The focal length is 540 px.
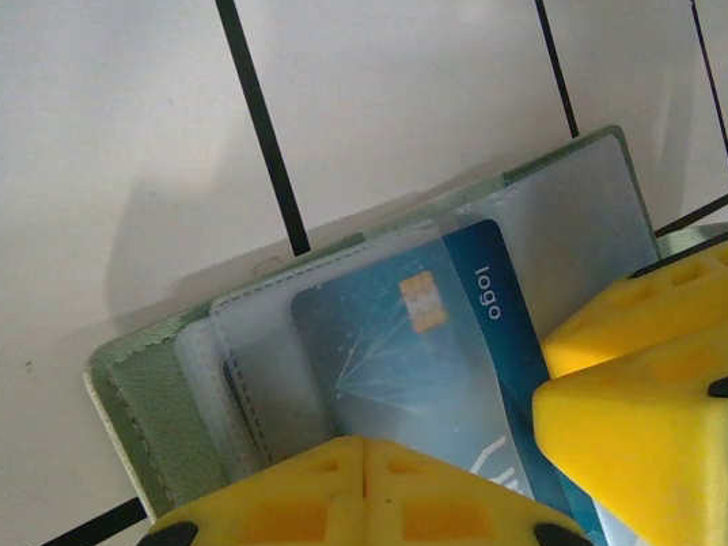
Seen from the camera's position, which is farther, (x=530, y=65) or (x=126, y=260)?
(x=530, y=65)

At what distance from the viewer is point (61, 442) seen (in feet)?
0.262

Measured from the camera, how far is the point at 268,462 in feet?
0.290

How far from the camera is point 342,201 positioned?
11.2 cm

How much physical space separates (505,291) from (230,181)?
0.063m

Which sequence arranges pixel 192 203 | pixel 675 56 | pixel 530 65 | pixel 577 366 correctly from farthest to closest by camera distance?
1. pixel 675 56
2. pixel 530 65
3. pixel 577 366
4. pixel 192 203

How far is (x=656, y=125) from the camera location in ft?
0.617

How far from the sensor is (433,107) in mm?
130

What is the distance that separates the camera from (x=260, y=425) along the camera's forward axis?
0.289 feet

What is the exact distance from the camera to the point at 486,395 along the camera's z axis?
0.374 ft

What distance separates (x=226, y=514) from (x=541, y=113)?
0.133 m

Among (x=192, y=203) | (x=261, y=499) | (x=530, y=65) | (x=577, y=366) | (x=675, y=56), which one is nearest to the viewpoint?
(x=261, y=499)

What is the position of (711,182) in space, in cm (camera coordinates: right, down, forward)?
(13.2, -3.4, 20.7)

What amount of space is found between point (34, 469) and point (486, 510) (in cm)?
6.5

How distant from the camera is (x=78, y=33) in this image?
0.284 ft

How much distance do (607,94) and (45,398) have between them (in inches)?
6.88

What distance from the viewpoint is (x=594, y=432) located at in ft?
0.318

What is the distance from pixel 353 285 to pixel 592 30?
0.429 feet

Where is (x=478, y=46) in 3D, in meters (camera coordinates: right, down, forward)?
(0.030, -0.059, 0.141)

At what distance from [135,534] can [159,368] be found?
0.027 m

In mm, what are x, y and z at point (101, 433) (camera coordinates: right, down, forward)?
(-41, 25, 83)

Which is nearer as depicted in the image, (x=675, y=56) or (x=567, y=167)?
(x=567, y=167)
